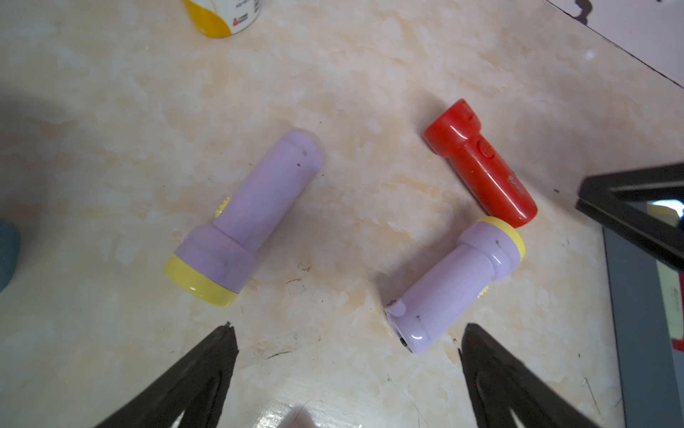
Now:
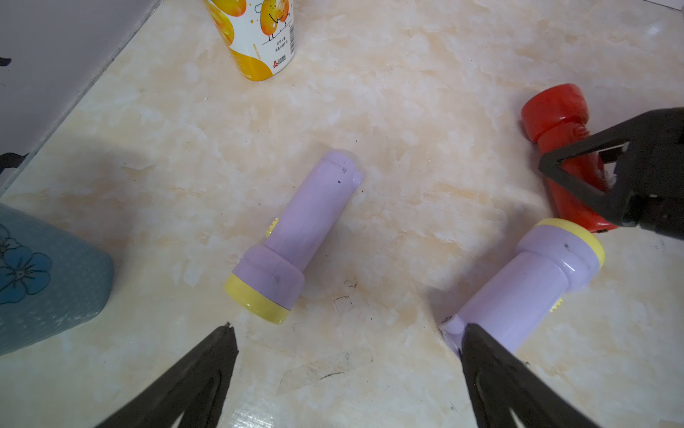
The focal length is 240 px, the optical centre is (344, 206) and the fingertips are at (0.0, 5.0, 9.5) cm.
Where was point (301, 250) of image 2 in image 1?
[254, 233]
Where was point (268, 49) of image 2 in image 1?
[227, 3]
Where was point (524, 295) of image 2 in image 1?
[459, 283]
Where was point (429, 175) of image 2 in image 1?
[389, 166]
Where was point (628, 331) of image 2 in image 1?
[533, 313]
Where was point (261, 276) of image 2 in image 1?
[208, 259]
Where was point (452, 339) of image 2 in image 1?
[394, 320]
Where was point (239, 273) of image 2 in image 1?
[183, 255]
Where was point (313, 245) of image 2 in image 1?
[267, 229]
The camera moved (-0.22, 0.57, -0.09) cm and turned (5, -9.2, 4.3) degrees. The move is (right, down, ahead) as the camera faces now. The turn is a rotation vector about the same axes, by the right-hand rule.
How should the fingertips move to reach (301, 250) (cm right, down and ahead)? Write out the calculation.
Same point in image 1: (254, 233)
Lens distortion: small
With the camera's turn undone = (254, 233) rotated by (-5, 9.2, -4.3) degrees = (298, 258)
Disparity in y = 258 - 250 = 8 px, too small to triangulate
Estimated depth: about 16.3 cm
Right of the camera: about -2.9 cm
Down from the camera: about 2.8 cm
From the fingertips = (right, down, depth) - fingertips = (-2.9, 2.8, 16.3) - (0.0, 5.0, 9.5) = (-2.9, -2.2, 6.8) cm
Is that point where the fingertips would close? no
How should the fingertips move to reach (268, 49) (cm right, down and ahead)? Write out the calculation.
Same point in image 1: (227, 3)
Lens distortion: small
With the camera's turn undone = (227, 3) rotated by (-5, 9.2, -4.3) degrees = (265, 54)
Disparity in y = 54 - 49 = 5 px, too small to triangulate
Estimated depth: about 21.7 cm
Right of the camera: about -6.9 cm
Down from the camera: about -13.3 cm
From the fingertips = (right, down, depth) - fingertips = (-6.9, -13.3, 21.7) - (0.0, 5.0, 9.5) = (-6.9, -18.3, 12.2) cm
Is that point where the fingertips would close? no
